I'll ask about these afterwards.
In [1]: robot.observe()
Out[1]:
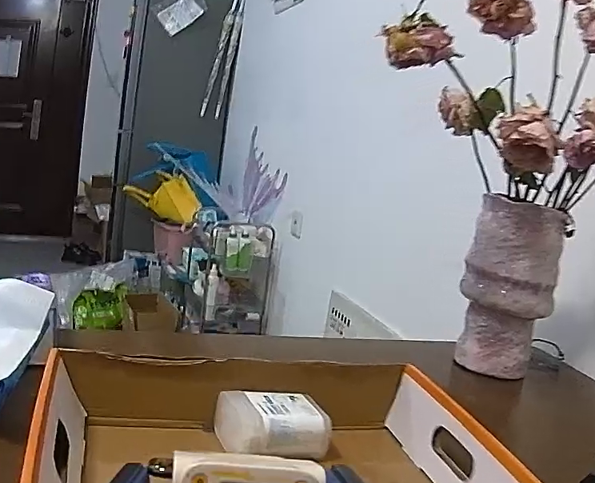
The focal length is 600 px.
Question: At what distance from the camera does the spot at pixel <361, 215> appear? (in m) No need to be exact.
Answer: Approx. 1.71m.

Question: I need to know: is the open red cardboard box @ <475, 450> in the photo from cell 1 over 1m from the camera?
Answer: No.

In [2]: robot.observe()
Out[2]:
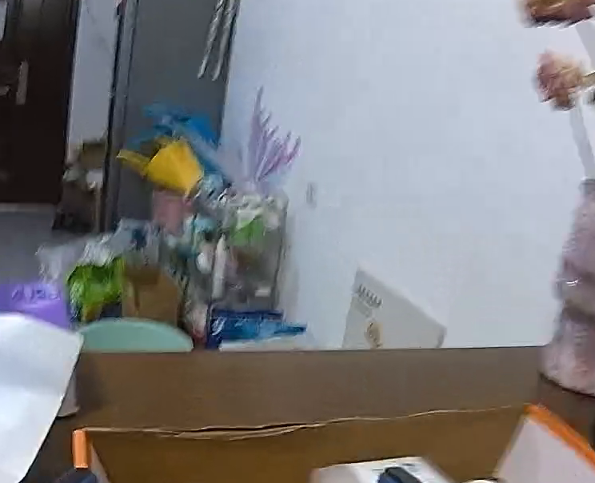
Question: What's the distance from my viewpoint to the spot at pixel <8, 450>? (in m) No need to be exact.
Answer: Approx. 0.28m.

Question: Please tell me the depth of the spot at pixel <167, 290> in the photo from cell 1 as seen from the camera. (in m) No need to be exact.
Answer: Approx. 2.70m.

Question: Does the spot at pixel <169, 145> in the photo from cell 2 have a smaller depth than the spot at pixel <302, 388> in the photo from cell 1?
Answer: No.

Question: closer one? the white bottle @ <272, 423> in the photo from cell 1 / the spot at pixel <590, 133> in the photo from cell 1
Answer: The white bottle @ <272, 423> in the photo from cell 1.

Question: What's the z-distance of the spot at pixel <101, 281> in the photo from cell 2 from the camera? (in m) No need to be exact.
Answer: Approx. 2.44m.

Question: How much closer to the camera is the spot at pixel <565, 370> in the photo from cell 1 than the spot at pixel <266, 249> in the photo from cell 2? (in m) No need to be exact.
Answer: 1.30m.

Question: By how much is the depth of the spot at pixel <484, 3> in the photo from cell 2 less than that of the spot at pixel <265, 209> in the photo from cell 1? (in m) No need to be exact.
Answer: 1.25m.

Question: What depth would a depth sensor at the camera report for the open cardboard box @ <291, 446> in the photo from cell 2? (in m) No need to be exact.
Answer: Approx. 0.35m.

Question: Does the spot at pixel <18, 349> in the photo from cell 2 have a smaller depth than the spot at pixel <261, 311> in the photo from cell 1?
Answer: Yes.

